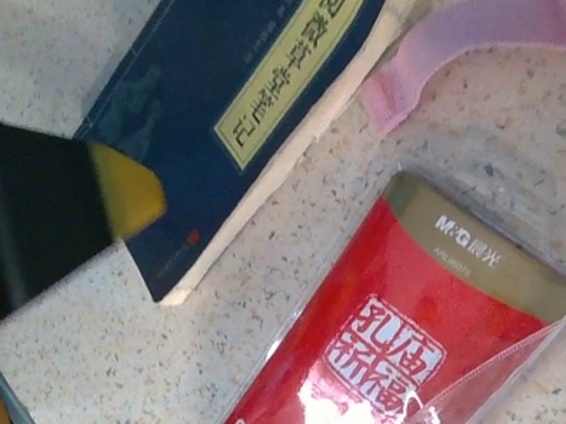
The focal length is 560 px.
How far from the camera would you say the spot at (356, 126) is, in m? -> Its depth is about 0.233 meters.
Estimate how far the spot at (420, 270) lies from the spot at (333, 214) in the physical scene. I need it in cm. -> I get 4.8 centimeters.
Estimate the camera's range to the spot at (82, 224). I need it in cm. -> I'd estimate 17.7 centimeters.
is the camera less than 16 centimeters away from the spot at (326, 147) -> No.
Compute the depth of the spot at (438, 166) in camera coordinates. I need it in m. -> It's about 0.211 meters away.
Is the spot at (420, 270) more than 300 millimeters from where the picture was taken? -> No.
